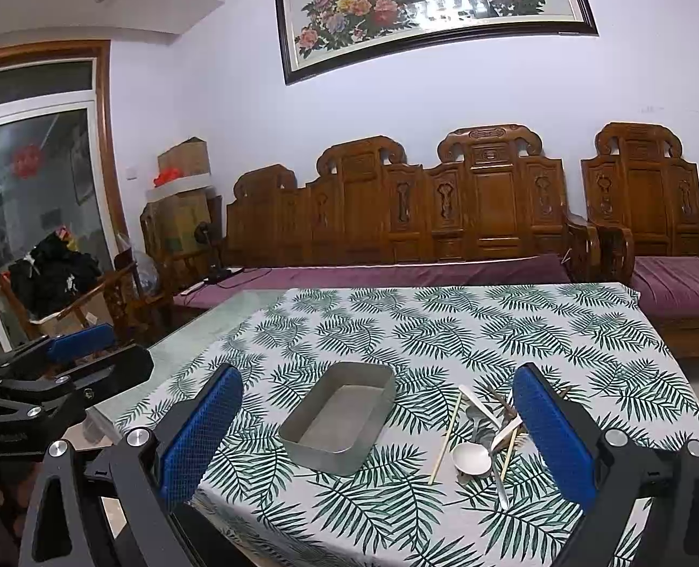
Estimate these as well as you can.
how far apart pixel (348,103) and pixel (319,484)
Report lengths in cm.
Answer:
181.8 centimeters
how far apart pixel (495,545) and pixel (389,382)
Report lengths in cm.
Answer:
31.2 centimeters
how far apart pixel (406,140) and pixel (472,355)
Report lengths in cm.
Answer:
134.8 centimeters
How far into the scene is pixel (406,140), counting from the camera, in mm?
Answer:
1619 millimeters
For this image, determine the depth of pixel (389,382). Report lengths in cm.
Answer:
52.1 centimeters
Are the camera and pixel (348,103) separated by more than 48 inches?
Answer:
Yes
